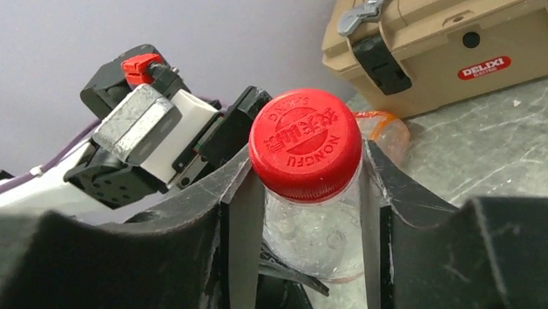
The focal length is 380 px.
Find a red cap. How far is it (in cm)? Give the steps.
Position in the image: (305, 133)
Edges: (305, 89), (305, 202)
Size in pixels = 202 − 89 = 113 px
Physical size ≈ 3.4 cm
Depth = focal length × physical size / size in pixels = 380 × 3.4 / 113 = 11.4 cm
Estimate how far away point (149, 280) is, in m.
0.05
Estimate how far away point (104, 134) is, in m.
0.21
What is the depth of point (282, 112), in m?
0.11
